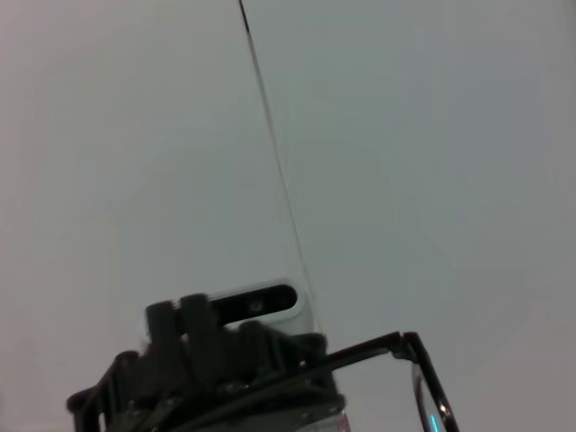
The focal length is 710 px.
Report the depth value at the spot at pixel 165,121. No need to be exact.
around 0.82 metres

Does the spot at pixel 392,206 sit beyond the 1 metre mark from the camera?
no

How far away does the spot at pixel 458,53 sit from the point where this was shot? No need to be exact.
around 0.81 metres

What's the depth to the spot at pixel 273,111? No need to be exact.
around 0.82 metres

